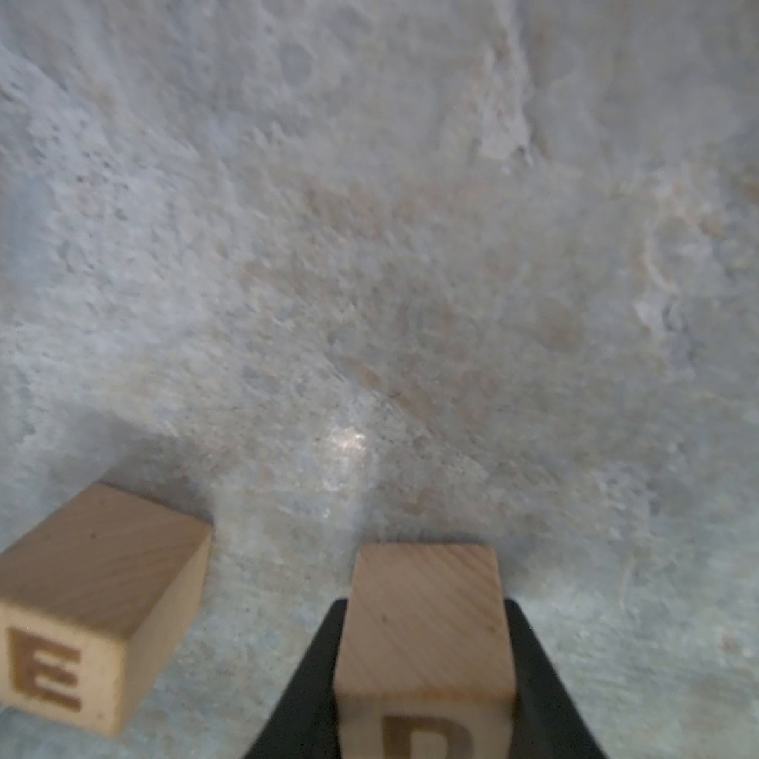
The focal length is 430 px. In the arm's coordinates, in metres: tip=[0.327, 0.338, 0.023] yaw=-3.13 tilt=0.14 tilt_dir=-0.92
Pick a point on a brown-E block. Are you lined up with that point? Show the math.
Brown-E block: pixel (84, 602)
Spot straight below the gripper: (440, 621)
Offset right in the image ≈ -0.065 m
Offset up in the image ≈ 0.017 m
Image right, in the arm's axes = (cos(yaw), sin(yaw)) = (cos(-3.13), sin(-3.13)) = (-1.000, -0.012)
Image up, in the arm's axes = (-sin(yaw), cos(yaw)) = (0.012, -1.000)
Move = offset right × image right + offset up × image up = -0.065 × (-1.000, -0.012) + 0.017 × (0.012, -1.000) = (0.065, -0.016) m
Goal = tip + move = (0.327, 0.338) + (0.065, -0.016) = (0.392, 0.322) m
Distance to move = √(0.065² + (-0.016)²) = 0.067 m
Lined up (within 0.02 m)? 0.067 ≥ 0.02, so no
